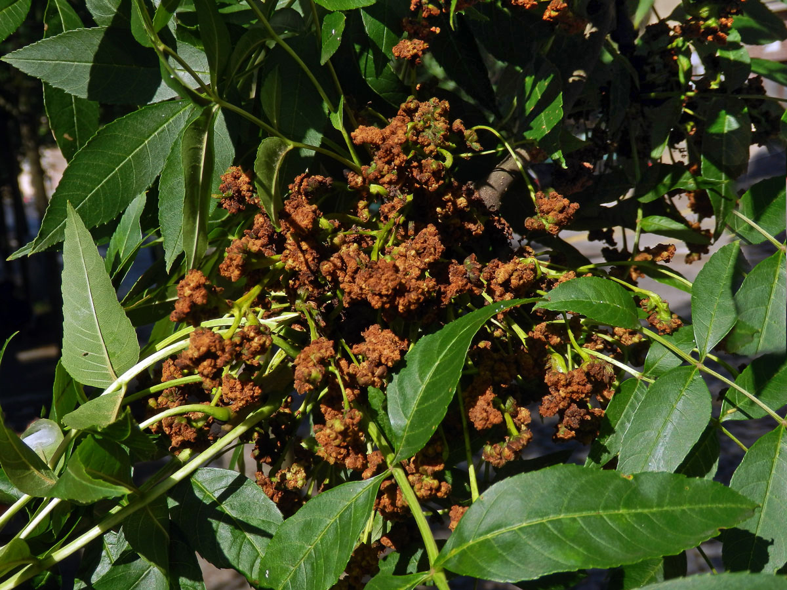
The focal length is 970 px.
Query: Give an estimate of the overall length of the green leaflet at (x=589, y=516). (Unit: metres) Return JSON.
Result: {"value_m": 0.088}
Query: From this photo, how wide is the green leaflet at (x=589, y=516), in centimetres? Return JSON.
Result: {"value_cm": 2.9}
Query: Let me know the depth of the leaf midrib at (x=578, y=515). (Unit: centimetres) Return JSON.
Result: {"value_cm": 28.2}
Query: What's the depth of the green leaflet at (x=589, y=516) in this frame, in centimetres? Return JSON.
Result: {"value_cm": 28.1}
